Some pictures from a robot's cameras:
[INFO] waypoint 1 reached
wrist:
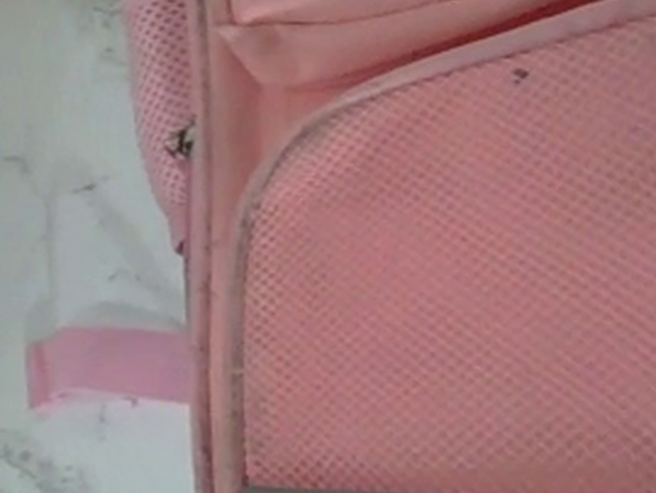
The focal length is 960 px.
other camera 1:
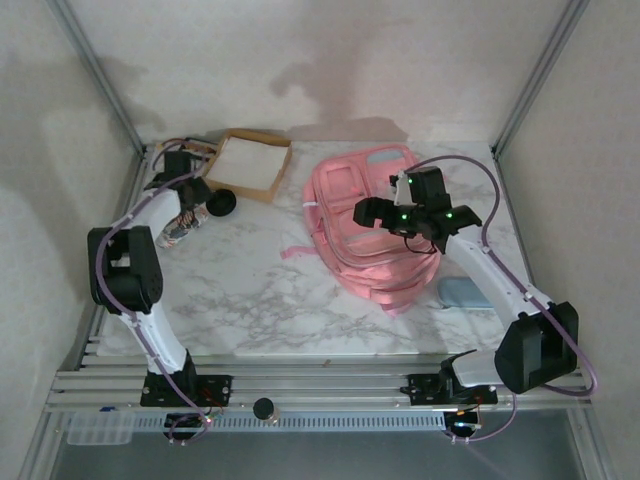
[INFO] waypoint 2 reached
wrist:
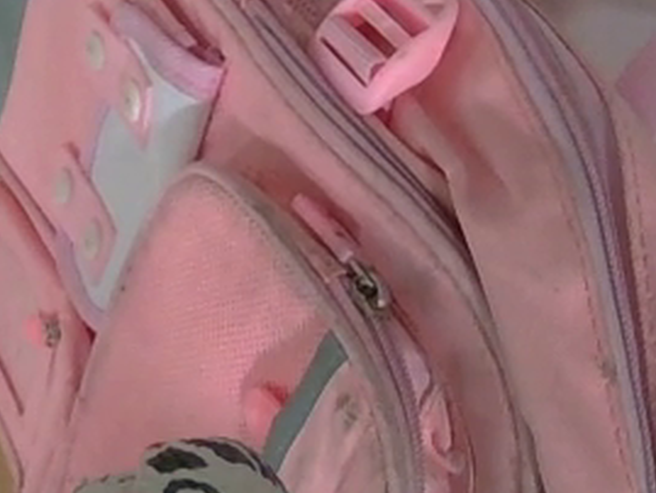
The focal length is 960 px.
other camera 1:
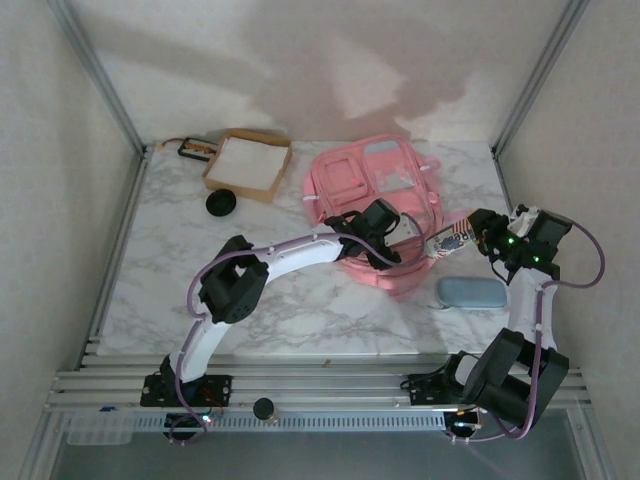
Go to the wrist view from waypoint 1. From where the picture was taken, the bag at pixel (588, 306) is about 18.2 cm away.
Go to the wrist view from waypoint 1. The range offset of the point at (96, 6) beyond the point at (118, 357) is 5.1 cm.
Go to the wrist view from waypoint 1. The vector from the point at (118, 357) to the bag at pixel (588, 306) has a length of 19.8 cm.
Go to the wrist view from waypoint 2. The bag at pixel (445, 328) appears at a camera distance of 22.9 cm.
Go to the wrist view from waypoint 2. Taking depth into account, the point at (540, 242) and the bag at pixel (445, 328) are 3.0 cm apart.
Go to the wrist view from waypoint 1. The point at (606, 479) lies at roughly 17.4 cm from the camera.
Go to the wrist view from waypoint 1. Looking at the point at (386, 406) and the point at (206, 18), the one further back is the point at (206, 18).
